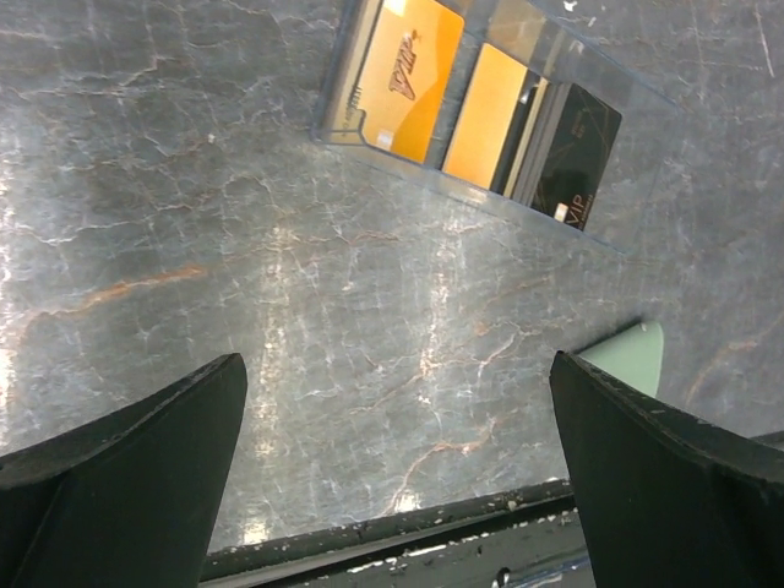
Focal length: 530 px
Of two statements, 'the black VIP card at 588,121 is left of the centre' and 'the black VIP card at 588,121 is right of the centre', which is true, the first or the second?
The second

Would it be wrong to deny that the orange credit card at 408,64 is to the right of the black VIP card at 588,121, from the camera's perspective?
No

